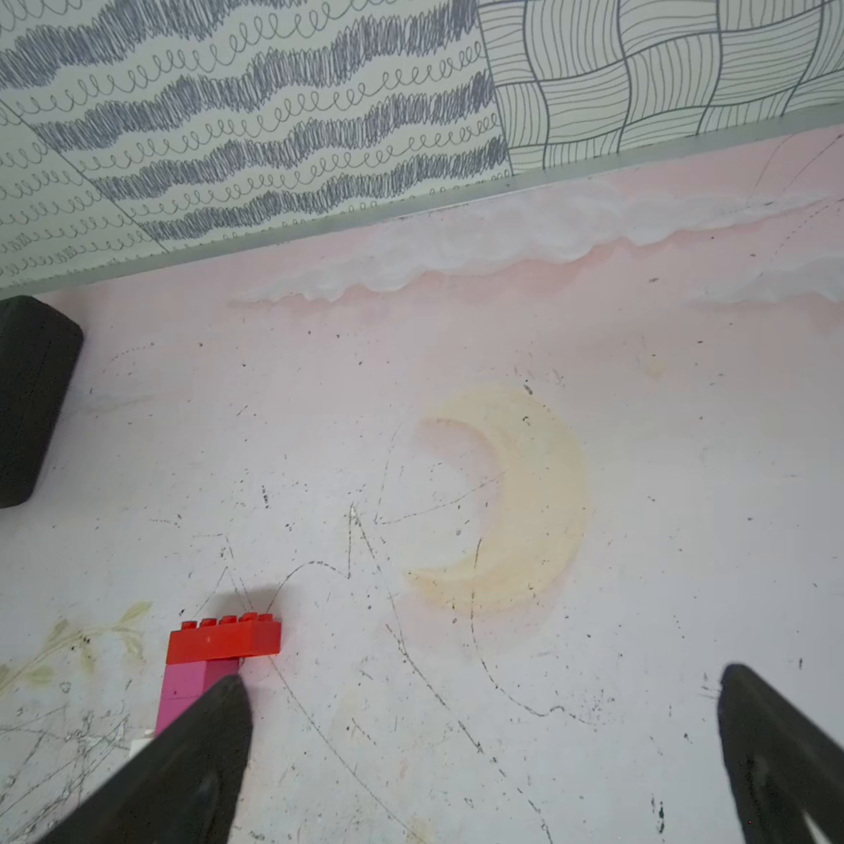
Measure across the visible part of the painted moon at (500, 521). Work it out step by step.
True span ≈ 14.5 cm
Edge pixels: (490, 609), (517, 389)
Span in pixels = √((517 - 490)² + (609 - 389)²) = 222 px
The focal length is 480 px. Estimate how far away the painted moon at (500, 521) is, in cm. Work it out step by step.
Depth = focal length · true span / span in pixels = 480 · 14.5 / 222 = 31.4 cm
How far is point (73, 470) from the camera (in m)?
0.45
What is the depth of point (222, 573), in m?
0.37
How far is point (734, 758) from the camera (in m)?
0.09
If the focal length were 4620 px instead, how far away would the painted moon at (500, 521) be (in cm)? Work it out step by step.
Depth = focal length · true span / span in pixels = 4620 · 14.5 / 222 = 301.8 cm
